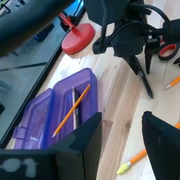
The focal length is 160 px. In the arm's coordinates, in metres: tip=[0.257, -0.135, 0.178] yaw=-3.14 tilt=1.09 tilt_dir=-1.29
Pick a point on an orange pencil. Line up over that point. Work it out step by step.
Orange pencil: pixel (71, 109)
Where the gripper would land: (175, 175)
Gap right in the picture ≈ -0.214 m
Gap up in the picture ≈ 0.171 m
Picture right, in the arm's axes = (cos(yaw), sin(yaw)) = (cos(-3.14), sin(-3.14)) = (-1.000, -0.002)
Picture up, in the arm's axes = (-sin(yaw), cos(yaw)) = (0.002, -1.000)
Move = gap right × picture right + gap up × picture up = -0.214 × (-1.000, -0.002) + 0.171 × (0.002, -1.000) = (0.214, -0.171) m
Goal = tip + move = (0.257, -0.135) + (0.214, -0.171) = (0.471, -0.306) m
Length of the move = √(0.214² + (-0.171)²) = 0.274 m
Lined up before the move (within 0.02 m)? 0.274 ≥ 0.02, so no
